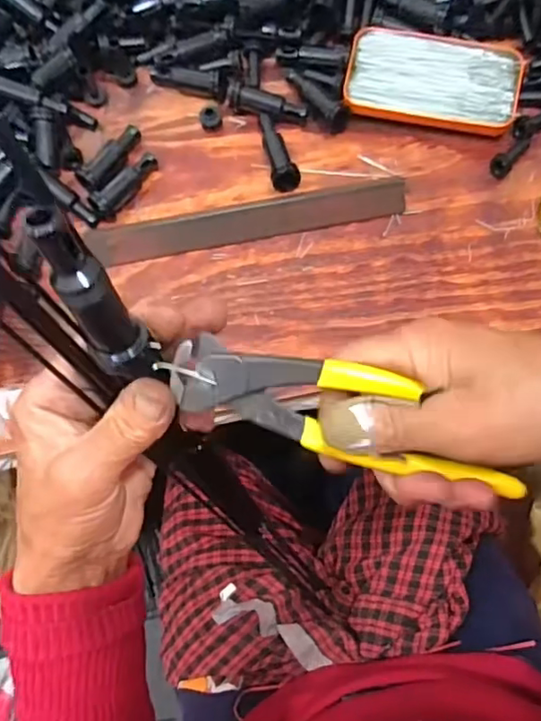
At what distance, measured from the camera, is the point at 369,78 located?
53.9 centimetres

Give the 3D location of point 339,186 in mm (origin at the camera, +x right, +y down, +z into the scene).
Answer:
(61, -139, 505)

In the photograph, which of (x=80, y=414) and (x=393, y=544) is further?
(x=393, y=544)

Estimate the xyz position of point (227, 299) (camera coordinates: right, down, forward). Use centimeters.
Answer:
(-3.2, -4.5, 49.4)

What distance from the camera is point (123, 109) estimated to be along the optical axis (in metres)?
0.573

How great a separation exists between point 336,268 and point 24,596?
1.112 ft

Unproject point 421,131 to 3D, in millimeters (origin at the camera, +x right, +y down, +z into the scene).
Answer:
(136, -195, 533)

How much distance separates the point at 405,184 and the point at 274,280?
5.47 inches

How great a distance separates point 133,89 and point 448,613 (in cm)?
56.1

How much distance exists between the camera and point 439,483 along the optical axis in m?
0.240

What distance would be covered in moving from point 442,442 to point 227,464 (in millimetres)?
489

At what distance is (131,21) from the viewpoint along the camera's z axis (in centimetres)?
56.2

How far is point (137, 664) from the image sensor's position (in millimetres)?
319

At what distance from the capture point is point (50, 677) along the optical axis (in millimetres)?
286

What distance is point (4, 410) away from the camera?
0.928 ft

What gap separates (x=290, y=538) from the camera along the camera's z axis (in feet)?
2.066

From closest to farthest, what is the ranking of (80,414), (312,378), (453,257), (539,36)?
(312,378) → (80,414) → (453,257) → (539,36)

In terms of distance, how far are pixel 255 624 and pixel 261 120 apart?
17.99 inches

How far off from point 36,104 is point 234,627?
49.1 cm

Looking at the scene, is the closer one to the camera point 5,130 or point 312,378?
point 312,378

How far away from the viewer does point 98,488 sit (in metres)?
0.255

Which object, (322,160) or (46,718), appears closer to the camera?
(46,718)

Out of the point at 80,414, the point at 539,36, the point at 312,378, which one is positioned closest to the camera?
the point at 312,378
